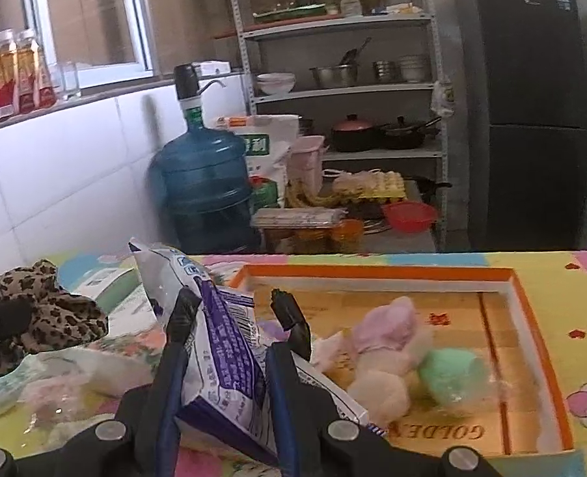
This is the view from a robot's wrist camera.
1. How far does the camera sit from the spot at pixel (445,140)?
approximately 1.87 m
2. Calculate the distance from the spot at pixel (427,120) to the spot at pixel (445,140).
approximately 0.35 m
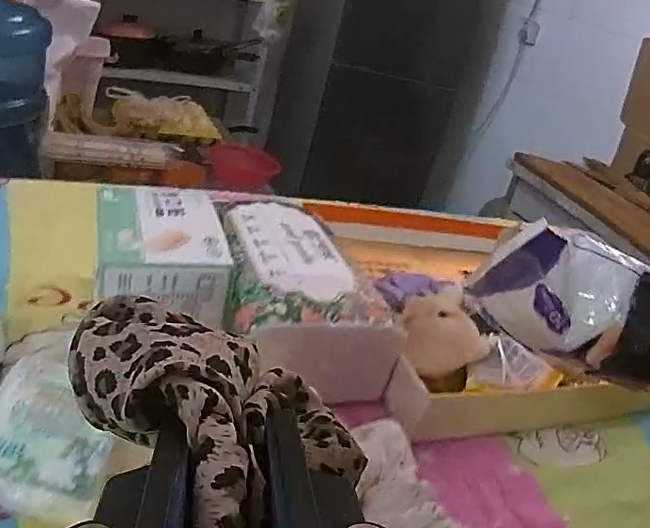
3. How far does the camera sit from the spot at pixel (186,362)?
approximately 0.12 m
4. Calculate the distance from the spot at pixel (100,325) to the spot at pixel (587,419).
approximately 0.33 m
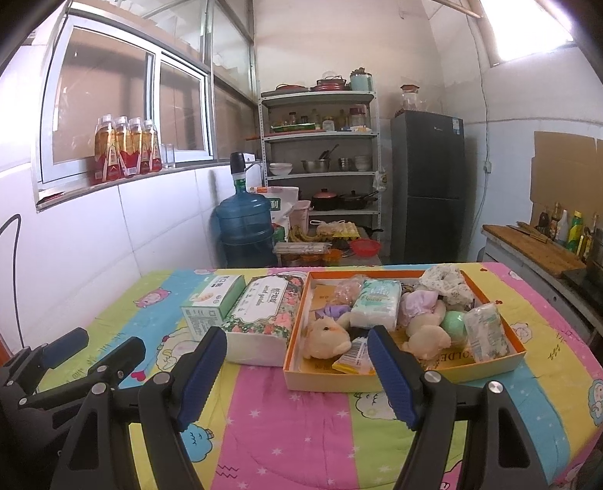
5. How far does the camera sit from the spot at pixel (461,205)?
approximately 1.72 m
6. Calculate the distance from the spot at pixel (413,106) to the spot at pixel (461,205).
approximately 1.00 m
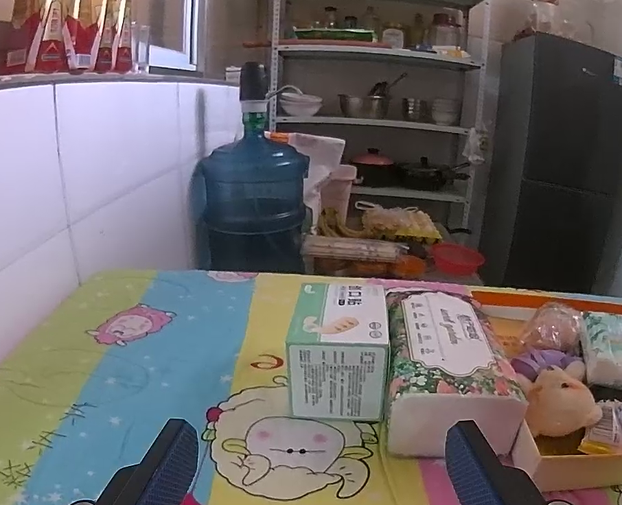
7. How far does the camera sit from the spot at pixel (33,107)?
approximately 0.40 m
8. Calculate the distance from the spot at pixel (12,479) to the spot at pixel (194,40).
approximately 1.24 m
